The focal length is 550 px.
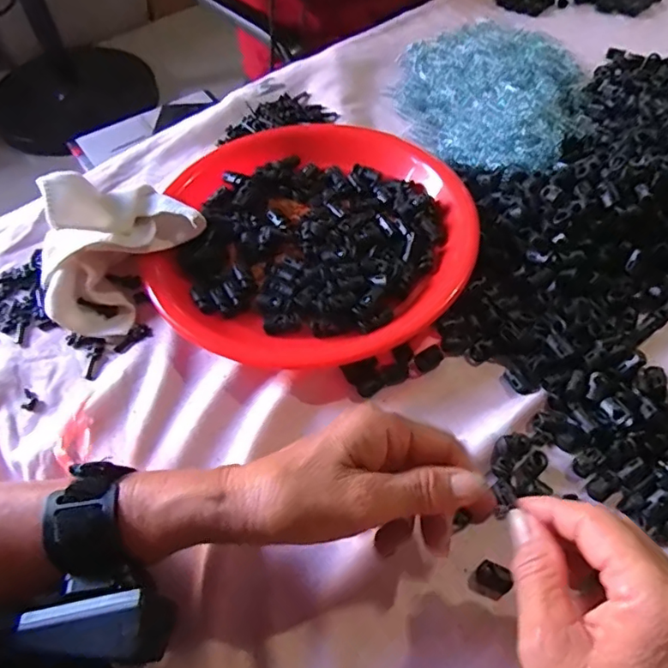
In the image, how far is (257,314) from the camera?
413 millimetres

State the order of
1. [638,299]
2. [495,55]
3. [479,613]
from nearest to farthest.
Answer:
[479,613], [638,299], [495,55]

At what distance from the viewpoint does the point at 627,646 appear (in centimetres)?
20.3

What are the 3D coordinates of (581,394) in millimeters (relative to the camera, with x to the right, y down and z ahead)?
(166, 41, 364)

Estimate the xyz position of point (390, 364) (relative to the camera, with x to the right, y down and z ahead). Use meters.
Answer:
(0.041, 0.023, 0.396)

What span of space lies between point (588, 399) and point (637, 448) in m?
0.042

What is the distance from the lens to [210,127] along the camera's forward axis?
1.769 feet

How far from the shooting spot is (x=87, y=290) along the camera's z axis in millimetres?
417

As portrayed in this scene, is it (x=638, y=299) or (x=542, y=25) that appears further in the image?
(x=542, y=25)

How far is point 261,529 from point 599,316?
0.970ft

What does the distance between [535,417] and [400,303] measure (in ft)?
0.407

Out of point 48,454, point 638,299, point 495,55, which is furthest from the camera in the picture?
point 495,55

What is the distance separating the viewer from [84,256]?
1.338 feet

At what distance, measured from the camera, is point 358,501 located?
0.255 meters

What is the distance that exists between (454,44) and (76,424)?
1.704 ft

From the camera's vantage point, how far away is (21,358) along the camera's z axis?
40.2 cm

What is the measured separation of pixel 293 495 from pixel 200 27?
1.685 metres

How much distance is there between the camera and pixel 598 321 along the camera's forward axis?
0.400 meters

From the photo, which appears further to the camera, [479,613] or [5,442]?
[5,442]

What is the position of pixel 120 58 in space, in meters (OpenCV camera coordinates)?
(-0.501, -0.645, 1.332)

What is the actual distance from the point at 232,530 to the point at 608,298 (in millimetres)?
321

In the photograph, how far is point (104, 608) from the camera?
0.856 feet

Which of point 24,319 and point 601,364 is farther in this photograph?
point 24,319
